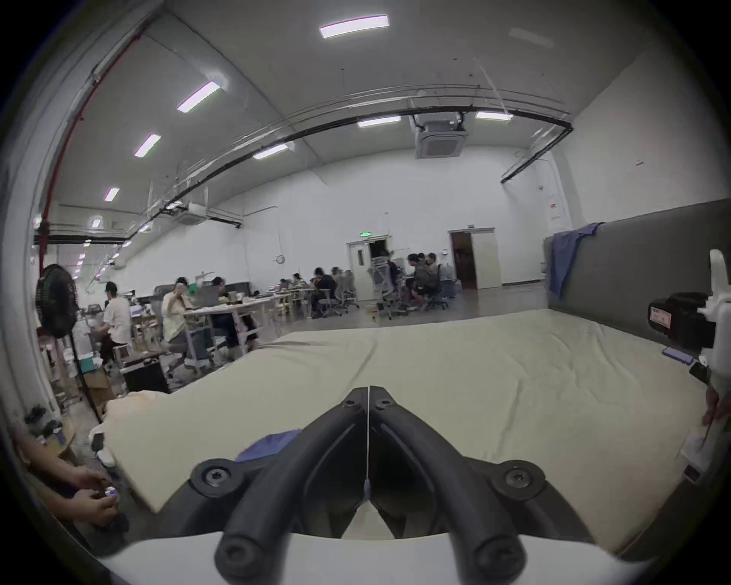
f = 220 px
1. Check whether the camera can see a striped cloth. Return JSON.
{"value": false}
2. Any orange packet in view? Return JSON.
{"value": false}
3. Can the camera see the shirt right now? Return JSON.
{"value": true}
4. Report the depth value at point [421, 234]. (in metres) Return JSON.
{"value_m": 6.94}
